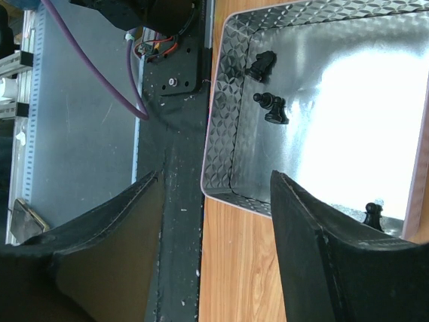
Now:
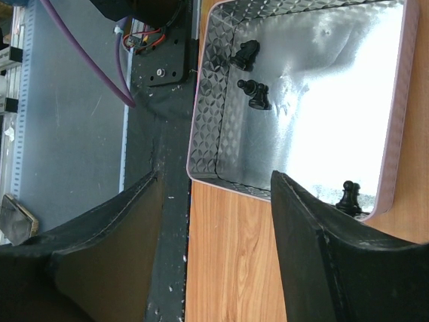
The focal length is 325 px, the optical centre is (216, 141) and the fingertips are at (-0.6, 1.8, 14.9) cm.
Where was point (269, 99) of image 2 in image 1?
[286, 113]
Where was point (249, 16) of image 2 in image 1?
[265, 26]
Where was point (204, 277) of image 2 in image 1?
[218, 293]
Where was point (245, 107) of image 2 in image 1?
[260, 120]
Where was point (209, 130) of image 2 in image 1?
[224, 144]
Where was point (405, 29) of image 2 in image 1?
out of view
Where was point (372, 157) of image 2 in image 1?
[400, 180]
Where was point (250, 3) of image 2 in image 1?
[267, 14]
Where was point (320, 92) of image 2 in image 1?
[341, 107]
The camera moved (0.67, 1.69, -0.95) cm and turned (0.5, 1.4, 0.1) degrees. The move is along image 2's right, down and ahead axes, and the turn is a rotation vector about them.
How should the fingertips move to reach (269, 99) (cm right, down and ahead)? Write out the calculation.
Match in image 1: (286, 113)
Lens distortion: small
Without the rotation = (286, 113) rotated by (-0.5, -1.4, -0.1) degrees = (278, 116)
Disparity in y = 116 - 99 = 17 px
Pixels from centre = 116 - 141 = -25 px
Depth = (focal length · move down - pixels from centre · move ahead) / disparity = (325 · 1.69 - (-25) · (-0.95)) / 17 = (549.25 - 23.75) / 17 = 525.5 / 17 = 30.9 cm
Right of the camera = (x - centre x) · depth / focal length = (269 - 216) · 30.9 / 325 = 5.0 cm
Down from the camera = (y - centre y) · depth / focal length = (99 - 141) · 30.9 / 325 = -4.0 cm
From the fingertips = (right, down, depth) - fingertips = (5.0, -4.0, 30.9) - (-0.6, 1.8, 14.9) = (5.6, -5.8, 16.0) cm
If I closed now, would that point be between the fingertips? no
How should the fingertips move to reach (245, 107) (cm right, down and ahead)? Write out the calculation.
Match in image 1: (260, 120)
Lens distortion: small
Without the rotation = (260, 120) rotated by (-0.5, -1.4, -0.1) degrees = (252, 123)
Disparity in y = 123 - 107 = 16 px
Pixels from centre = 123 - 141 = -18 px
Depth = (focal length · move down - pixels from centre · move ahead) / disparity = (325 · 1.69 - (-18) · (-0.95)) / 16 = (549.25 - 17.1) / 16 = 532.15 / 16 = 33.3 cm
Right of the camera = (x - centre x) · depth / focal length = (245 - 216) · 33.3 / 325 = 3.0 cm
Down from the camera = (y - centre y) · depth / focal length = (107 - 141) · 33.3 / 325 = -3.5 cm
From the fingertips = (right, down, depth) - fingertips = (3.0, -3.5, 33.3) - (-0.6, 1.8, 14.9) = (3.6, -5.3, 18.4) cm
If I closed now, would that point be between the fingertips? no
